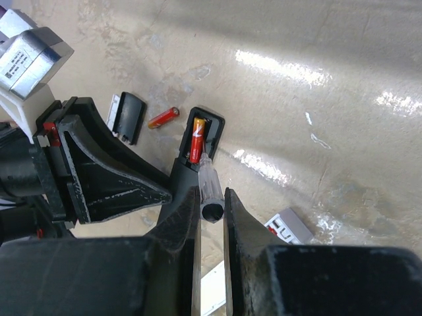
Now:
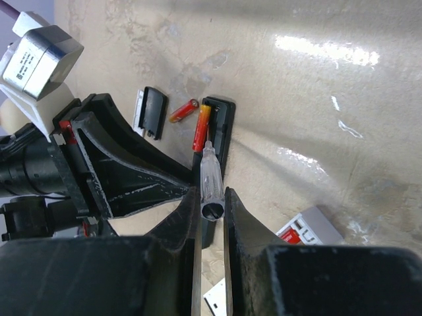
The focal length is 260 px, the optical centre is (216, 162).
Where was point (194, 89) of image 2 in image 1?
[174, 98]
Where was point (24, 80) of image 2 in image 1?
[13, 79]
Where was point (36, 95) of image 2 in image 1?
[24, 96]
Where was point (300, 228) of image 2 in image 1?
[278, 227]
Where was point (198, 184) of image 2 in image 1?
[176, 189]
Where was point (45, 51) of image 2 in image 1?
[40, 53]
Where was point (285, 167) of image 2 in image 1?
[263, 173]
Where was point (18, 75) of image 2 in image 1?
[7, 74]
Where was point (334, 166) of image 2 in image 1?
[306, 172]
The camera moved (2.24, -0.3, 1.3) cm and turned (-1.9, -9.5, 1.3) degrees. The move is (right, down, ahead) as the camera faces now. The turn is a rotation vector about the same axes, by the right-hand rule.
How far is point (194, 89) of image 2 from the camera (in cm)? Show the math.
In image 1: (174, 98)
Lens distortion: small
With the camera's turn undone = (174, 98) rotated by (1.9, 9.5, -1.3) degrees = (216, 90)
Disparity in x = 216 - 194 = 22 px
Pixels from centre = 216 - 216 = 0 px
Depth = (focal length * move right - pixels from centre * move ahead) / disparity = (260 * 2.24 - 0 * 1.3) / 22 = (582.4 - 0) / 22 = 582.4 / 22 = 26.5 cm
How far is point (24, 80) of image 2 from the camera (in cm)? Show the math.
In image 1: (13, 79)
Lens distortion: small
With the camera's turn undone = (13, 79) rotated by (1.9, 9.5, -1.3) degrees = (72, 82)
Disparity in x = 72 - 24 = 48 px
Pixels from centre = 72 - 216 = -144 px
Depth = (focal length * move right - pixels from centre * move ahead) / disparity = (260 * 2.24 - (-144) * 1.3) / 48 = (582.4 - (-187.2)) / 48 = 769.6 / 48 = 16.0 cm
